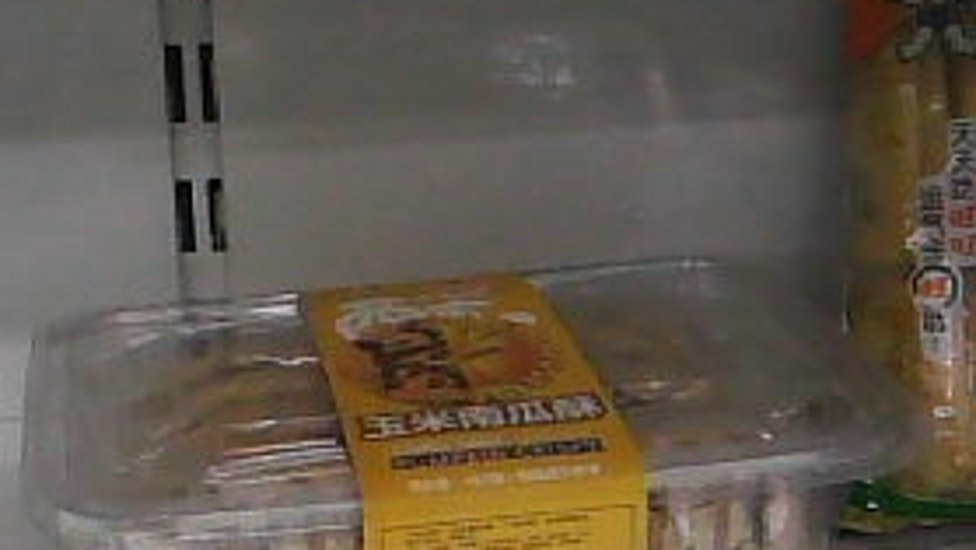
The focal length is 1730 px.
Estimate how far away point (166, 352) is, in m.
0.573
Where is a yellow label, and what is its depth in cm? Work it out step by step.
Position in the image: (498, 460)
Edge pixels: (366, 521), (642, 476)
Size in pixels = √((642 - 366)² + (521 - 476)²) = 280 px
Real size ≈ 7.6 cm
Depth = focal length × real size / size in pixels = 1730 × 7.6 / 280 = 47.0 cm
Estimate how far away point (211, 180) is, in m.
0.657
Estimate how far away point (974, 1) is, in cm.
61.0
